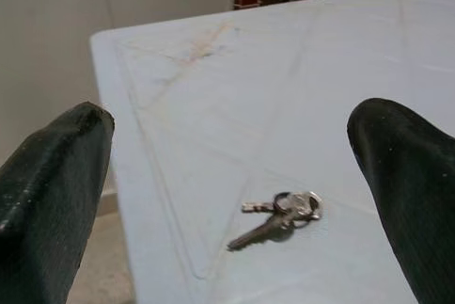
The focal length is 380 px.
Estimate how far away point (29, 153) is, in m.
0.07
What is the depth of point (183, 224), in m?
0.24
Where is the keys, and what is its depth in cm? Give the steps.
Location: (279, 216)
Opposite edges: (267, 202), (277, 237)
Apparent size = √((277 - 267)² + (237 - 202)²) = 36 px
Actual size ≈ 2.4 cm
Depth = focal length · actual size / apparent size = 380 · 2.4 / 36 = 25.3 cm
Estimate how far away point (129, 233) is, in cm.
23.8
